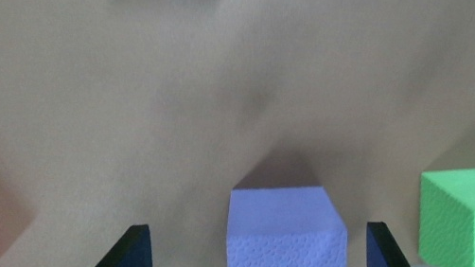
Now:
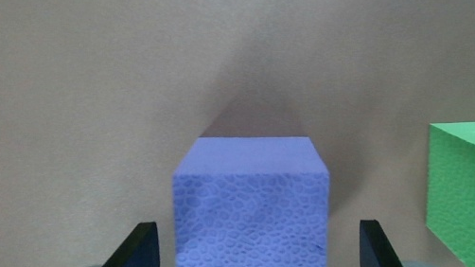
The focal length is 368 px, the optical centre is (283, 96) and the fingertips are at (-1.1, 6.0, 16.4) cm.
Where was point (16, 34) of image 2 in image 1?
[76, 107]
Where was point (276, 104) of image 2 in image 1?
[296, 161]
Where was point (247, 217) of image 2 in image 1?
out of view
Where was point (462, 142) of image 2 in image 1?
[447, 195]
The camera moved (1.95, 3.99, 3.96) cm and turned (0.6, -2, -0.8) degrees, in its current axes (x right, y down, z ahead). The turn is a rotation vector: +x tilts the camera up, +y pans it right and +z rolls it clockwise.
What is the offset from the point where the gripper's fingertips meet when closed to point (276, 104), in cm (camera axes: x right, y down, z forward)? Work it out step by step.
Match in image 1: (296, 161)
Lens distortion: small
Without the rotation = (296, 161) rotated by (-0.6, 2, 0.8) degrees = (308, 165)
Disparity in y = 165 - 104 = 61 px
Pixels from centre = 165 - 96 = 69 px
Depth = (focal length × move down - pixels from centre × move ahead) / disparity = (368 × 3.99 - 69 × 3.96) / 61 = (1468.32 - 273.24) / 61 = 1195.08 / 61 = 19.6 cm
Right of the camera = (x - centre x) × depth / focal length = (276 - 283) × 19.6 / 368 = -0.4 cm
Down from the camera = (y - centre y) × depth / focal length = (104 - 96) × 19.6 / 368 = 0.4 cm
From the fingertips = (right, down, depth) - fingertips = (-0.4, 0.4, 19.6) - (-1.1, 6.0, 16.4) = (0.7, -5.6, 3.2) cm
If I closed now, would that point be between the fingertips? no
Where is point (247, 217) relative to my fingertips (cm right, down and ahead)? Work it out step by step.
Match in image 1: out of view, so can't triangulate
Estimated depth ≈ 14.0 cm
Right of the camera = (x - centre x) × depth / focal length = (247 - 283) × 14.0 / 368 = -1.4 cm
Down from the camera = (y - centre y) × depth / focal length = (217 - 96) × 14.0 / 368 = 4.6 cm
From the fingertips = (right, down, depth) - fingertips = (-1.4, 4.6, 14.0) - (-1.1, 6.0, 16.4) = (-0.3, -1.4, -2.4) cm
If I closed now, would that point be between the fingertips? maybe
